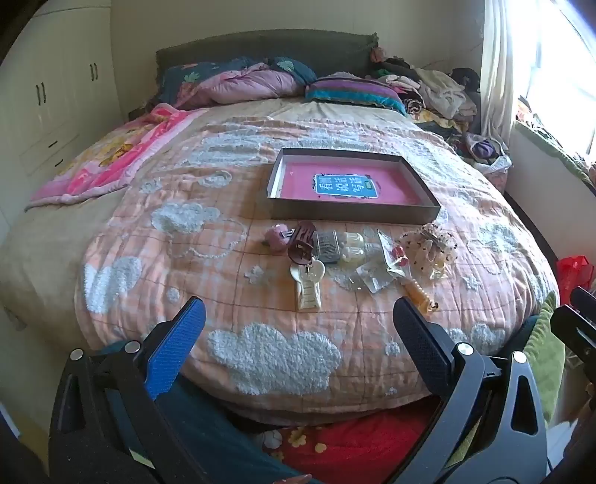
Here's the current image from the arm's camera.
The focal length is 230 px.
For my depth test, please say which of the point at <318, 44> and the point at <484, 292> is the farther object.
the point at <318, 44>
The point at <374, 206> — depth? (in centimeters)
That's 34.5 cm.
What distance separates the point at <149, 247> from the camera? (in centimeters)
It's 32.1 cm away.
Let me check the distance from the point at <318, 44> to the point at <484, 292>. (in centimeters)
Roughly 223.6 cm in a straight line.
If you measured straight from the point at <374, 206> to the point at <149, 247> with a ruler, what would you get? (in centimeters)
Straight line: 37.1 cm.
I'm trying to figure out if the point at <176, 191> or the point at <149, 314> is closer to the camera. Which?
Pretty sure it's the point at <149, 314>.
